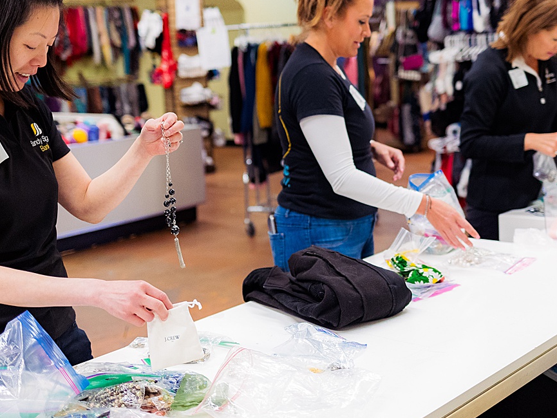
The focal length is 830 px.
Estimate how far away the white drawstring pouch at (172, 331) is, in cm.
170.4
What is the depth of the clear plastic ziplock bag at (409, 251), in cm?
234.0
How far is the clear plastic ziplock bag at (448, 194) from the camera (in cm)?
252.0
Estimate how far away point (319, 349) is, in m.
1.754
